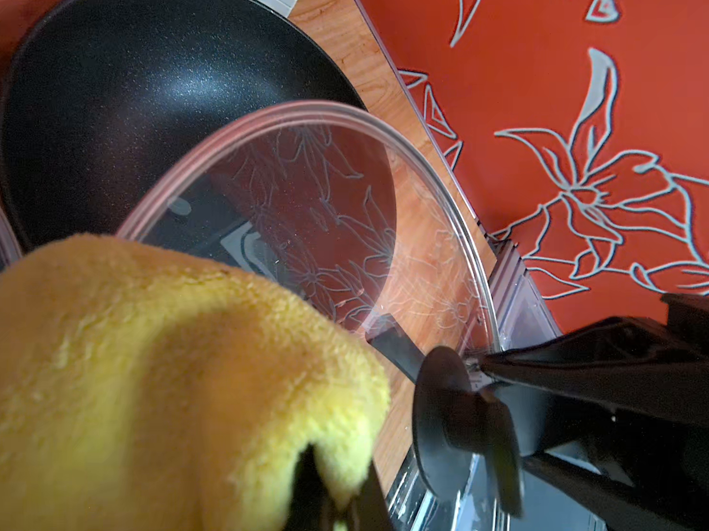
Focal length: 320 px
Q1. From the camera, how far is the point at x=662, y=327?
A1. 17.1 cm.

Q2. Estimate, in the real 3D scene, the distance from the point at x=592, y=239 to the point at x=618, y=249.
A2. 4.1 cm.

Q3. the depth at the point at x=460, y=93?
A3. 58.9 cm.

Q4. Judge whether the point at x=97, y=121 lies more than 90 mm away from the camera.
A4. Yes.

